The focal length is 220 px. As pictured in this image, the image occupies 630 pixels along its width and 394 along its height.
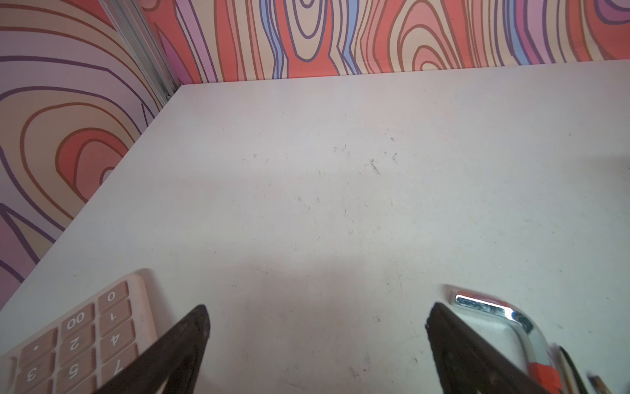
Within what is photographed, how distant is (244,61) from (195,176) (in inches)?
9.98

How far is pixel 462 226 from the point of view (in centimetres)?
18.6

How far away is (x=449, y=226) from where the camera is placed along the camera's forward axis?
0.187 meters

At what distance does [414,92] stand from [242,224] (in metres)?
0.294

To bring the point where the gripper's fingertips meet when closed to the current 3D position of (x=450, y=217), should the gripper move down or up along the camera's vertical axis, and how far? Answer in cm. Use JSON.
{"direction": "up", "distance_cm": 3.1}

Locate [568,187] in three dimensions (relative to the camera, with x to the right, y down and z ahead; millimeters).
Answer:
(232, -5, 202)

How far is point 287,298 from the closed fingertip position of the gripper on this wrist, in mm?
74

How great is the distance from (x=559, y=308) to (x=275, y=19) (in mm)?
454

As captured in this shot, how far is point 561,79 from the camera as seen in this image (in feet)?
1.035

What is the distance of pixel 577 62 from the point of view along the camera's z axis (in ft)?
1.117

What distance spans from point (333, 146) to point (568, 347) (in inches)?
9.13

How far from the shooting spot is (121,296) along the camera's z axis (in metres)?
0.155

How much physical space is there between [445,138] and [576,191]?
118mm

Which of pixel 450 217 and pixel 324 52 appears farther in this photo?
pixel 324 52

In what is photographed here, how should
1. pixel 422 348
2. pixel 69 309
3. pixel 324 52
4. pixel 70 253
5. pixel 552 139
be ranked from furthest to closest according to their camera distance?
pixel 324 52, pixel 552 139, pixel 70 253, pixel 69 309, pixel 422 348

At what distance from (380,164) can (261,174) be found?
130 millimetres

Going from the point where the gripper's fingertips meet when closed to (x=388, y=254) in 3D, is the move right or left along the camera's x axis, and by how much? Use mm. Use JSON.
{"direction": "right", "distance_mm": 58}

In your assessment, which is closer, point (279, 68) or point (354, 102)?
point (354, 102)

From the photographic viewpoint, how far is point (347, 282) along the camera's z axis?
0.166 m

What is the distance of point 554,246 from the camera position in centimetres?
17.0

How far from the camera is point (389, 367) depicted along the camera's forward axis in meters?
0.133

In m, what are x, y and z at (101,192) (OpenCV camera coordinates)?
(-0.239, -0.001, 0.244)

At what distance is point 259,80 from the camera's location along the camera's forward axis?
0.418 meters

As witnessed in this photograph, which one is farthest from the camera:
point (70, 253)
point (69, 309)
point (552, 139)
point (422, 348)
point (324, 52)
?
point (324, 52)

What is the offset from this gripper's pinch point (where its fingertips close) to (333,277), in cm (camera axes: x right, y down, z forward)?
(1.4, 0.9, 7.4)

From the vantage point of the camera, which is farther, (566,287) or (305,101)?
(305,101)

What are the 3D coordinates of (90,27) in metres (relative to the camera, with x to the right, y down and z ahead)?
(-0.310, -0.213, 0.301)
